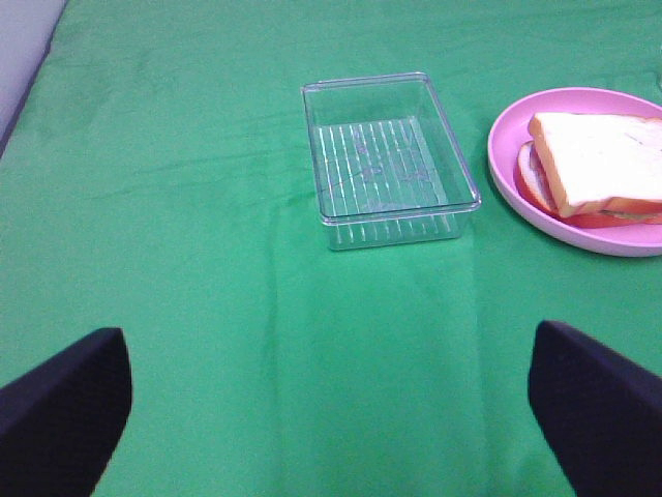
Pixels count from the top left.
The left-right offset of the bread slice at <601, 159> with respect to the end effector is 25.7 centimeters to the right.
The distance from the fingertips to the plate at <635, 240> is 41.1 centimeters.
